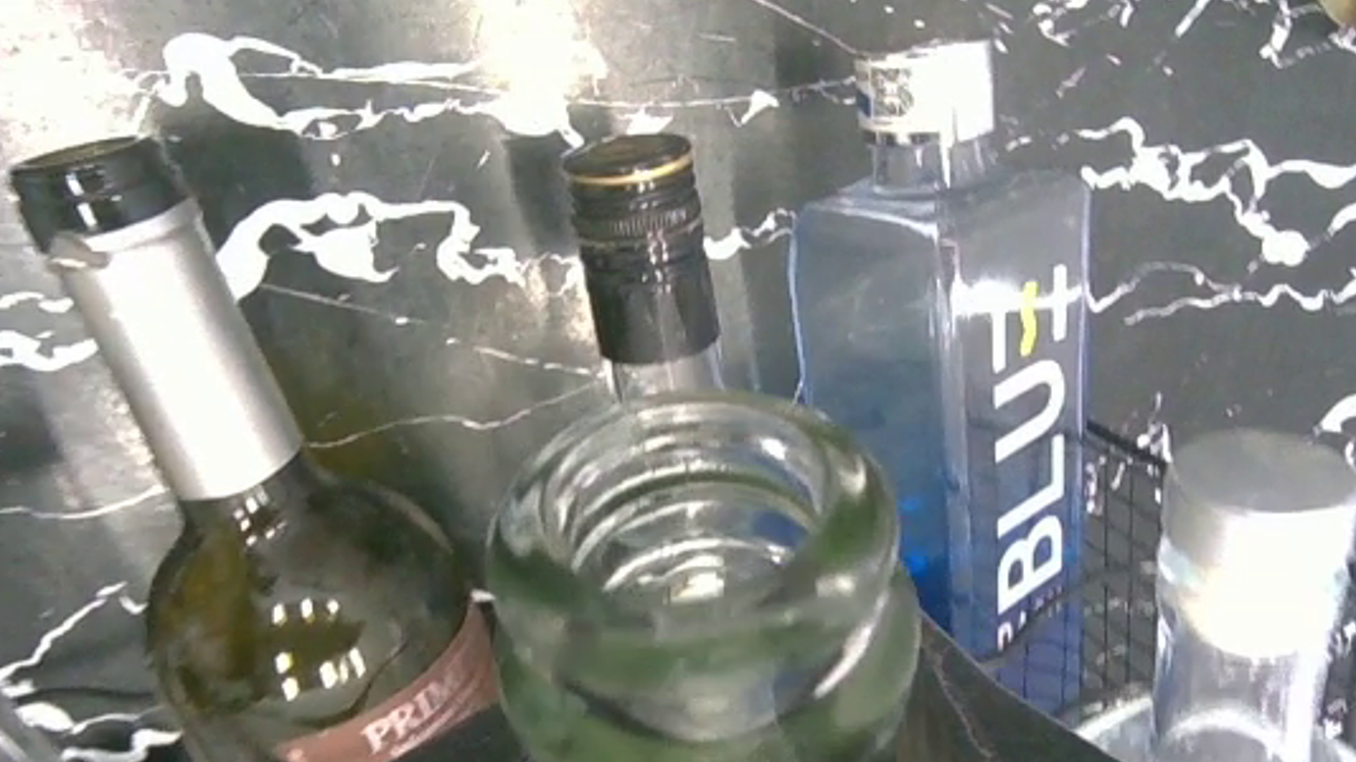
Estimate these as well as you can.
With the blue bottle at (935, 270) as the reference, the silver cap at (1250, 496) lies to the right in the picture.
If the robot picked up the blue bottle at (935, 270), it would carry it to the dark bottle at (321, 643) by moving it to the left in the frame.
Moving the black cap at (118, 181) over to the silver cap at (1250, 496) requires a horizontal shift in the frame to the right.
